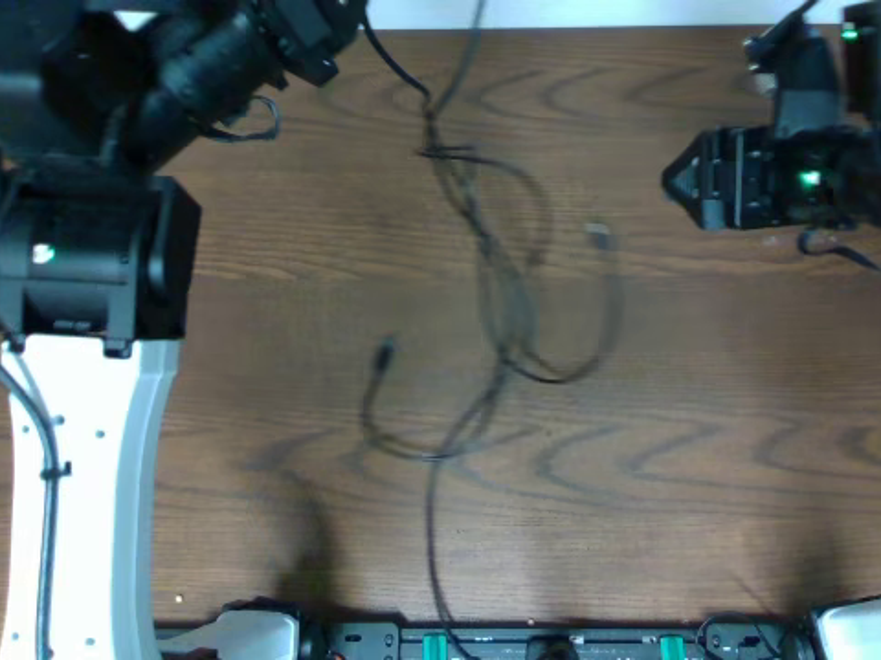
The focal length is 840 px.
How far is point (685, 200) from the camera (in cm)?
60.6
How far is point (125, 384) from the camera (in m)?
0.37
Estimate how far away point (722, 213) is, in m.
0.57
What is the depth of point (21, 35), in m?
0.32
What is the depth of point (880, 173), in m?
0.43
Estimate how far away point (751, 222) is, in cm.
55.1
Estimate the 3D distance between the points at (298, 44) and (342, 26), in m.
0.04
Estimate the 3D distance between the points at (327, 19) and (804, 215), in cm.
32.0
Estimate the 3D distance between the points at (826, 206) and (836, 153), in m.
0.03
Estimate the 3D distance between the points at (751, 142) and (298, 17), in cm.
29.2
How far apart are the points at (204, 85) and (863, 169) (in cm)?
36.1
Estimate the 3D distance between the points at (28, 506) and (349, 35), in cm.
27.4
